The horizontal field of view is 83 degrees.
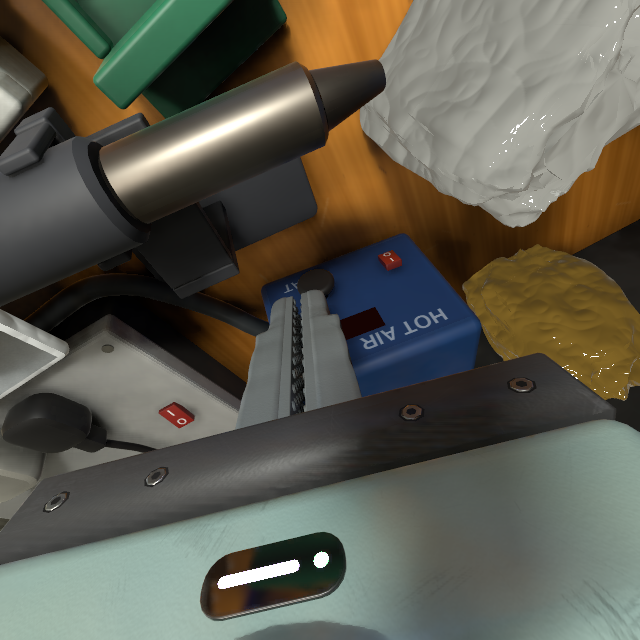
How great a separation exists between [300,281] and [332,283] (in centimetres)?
2.1

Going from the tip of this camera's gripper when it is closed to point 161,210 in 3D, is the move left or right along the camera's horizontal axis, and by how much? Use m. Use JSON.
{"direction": "left", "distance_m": 0.036}

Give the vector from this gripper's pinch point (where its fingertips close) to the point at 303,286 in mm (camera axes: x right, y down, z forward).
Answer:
(-2, -18, 39)

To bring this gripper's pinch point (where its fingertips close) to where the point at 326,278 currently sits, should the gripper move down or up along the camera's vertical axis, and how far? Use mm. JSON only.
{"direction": "up", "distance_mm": 23}

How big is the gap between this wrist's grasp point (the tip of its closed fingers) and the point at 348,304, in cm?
4.8

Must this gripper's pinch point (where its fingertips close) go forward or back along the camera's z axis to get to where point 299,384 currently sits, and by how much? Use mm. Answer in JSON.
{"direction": "back", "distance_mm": 65}

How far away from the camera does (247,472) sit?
65 millimetres

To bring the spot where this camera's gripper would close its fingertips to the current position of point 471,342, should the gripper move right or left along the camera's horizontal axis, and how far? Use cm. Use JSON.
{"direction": "right", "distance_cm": 9.4}

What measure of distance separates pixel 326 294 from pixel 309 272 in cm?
2.1

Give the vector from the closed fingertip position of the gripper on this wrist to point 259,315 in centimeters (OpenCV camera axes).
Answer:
(-3.9, -0.1, 9.6)

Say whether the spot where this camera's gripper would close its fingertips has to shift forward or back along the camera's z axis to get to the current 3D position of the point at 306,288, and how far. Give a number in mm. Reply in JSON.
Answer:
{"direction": "forward", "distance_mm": 37}

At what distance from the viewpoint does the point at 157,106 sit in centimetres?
16.3

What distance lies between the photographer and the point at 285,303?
0.171 meters

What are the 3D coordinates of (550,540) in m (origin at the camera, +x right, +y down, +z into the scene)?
(0.027, 0.025, 0.042)

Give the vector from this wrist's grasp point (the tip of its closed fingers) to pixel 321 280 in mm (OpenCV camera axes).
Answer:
(10, -22, 39)

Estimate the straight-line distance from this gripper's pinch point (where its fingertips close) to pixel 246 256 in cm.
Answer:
7.9

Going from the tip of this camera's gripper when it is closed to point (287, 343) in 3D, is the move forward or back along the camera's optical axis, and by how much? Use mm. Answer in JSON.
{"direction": "back", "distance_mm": 52}

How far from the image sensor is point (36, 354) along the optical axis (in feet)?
0.588

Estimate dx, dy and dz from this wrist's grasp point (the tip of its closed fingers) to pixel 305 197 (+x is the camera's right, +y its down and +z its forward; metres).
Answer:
(0.000, -0.070, 0.029)

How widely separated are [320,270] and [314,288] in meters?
0.016
